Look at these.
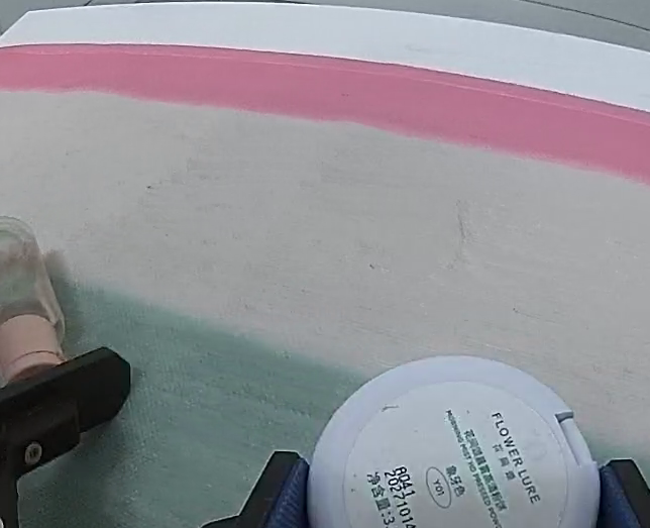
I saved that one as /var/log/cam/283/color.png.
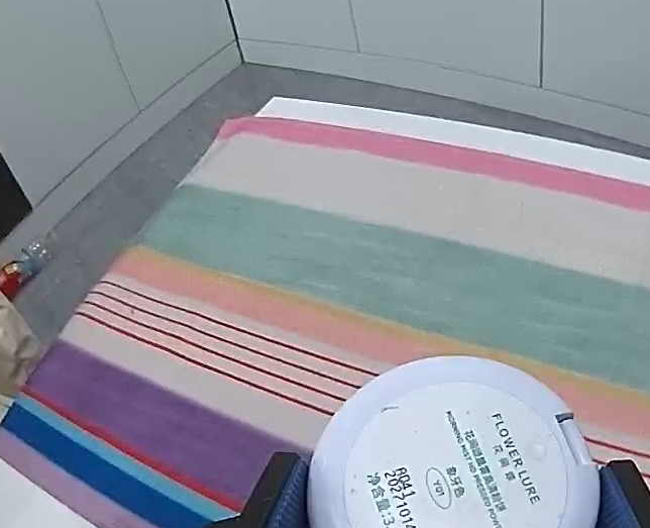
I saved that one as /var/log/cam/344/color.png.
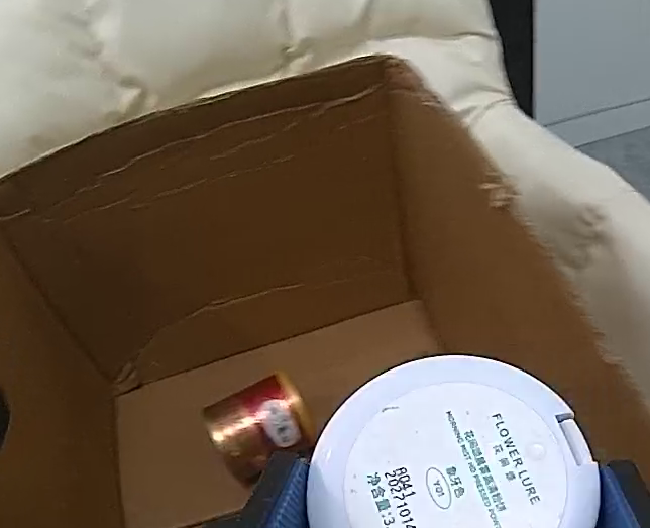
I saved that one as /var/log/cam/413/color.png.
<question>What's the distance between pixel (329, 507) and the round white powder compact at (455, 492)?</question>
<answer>2.3 centimeters.</answer>
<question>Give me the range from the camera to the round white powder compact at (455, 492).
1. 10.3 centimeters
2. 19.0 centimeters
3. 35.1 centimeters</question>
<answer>1.</answer>
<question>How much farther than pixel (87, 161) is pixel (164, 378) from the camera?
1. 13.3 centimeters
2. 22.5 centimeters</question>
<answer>1.</answer>
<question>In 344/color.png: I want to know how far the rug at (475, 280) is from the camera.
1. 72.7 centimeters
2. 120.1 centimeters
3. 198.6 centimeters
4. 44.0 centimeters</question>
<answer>4.</answer>
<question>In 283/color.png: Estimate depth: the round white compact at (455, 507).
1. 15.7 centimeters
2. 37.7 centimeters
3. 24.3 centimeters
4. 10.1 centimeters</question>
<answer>4.</answer>
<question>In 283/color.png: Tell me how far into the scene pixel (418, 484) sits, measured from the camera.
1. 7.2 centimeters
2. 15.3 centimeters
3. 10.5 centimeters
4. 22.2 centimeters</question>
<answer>3.</answer>
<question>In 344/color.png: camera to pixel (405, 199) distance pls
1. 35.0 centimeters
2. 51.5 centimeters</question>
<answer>2.</answer>
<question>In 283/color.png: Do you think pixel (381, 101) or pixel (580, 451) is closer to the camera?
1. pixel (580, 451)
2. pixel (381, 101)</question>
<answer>1.</answer>
